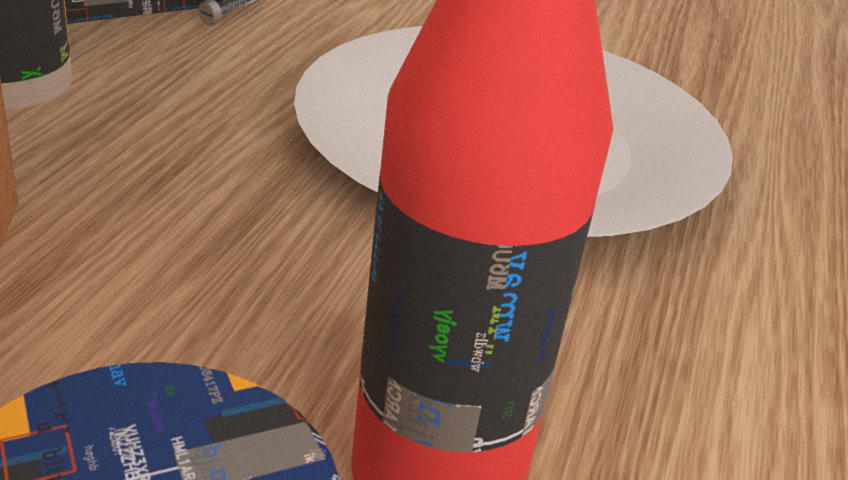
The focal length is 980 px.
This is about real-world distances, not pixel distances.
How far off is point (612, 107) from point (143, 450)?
0.44m

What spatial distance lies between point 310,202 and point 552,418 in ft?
0.54

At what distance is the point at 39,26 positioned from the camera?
49.2 cm

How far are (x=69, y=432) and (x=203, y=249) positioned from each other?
248 millimetres

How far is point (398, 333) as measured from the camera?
27.4 centimetres

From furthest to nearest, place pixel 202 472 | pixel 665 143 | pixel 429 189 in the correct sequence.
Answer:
pixel 665 143, pixel 429 189, pixel 202 472

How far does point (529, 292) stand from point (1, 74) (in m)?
0.35

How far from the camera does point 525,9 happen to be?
0.23m

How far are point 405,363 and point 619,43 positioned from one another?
447 millimetres

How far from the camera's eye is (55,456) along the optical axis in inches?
6.88

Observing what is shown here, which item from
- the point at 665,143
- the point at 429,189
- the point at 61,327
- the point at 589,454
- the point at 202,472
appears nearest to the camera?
the point at 202,472

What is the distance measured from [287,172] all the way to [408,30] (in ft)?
0.52

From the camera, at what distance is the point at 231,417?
187 mm

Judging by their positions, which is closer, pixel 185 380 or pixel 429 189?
pixel 185 380

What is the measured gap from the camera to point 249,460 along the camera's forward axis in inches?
7.04

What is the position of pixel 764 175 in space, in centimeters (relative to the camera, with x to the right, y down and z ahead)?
(18.6, -3.5, 53.6)

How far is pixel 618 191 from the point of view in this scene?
19.41 inches

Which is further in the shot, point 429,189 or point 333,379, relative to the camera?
point 333,379

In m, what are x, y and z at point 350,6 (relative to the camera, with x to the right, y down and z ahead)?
(-0.050, -0.159, 0.669)

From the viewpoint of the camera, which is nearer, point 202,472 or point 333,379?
point 202,472

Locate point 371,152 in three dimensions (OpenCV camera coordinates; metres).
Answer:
(-0.026, -0.044, 0.488)

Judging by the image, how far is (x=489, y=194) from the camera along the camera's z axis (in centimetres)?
23.9

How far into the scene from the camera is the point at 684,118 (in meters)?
0.55
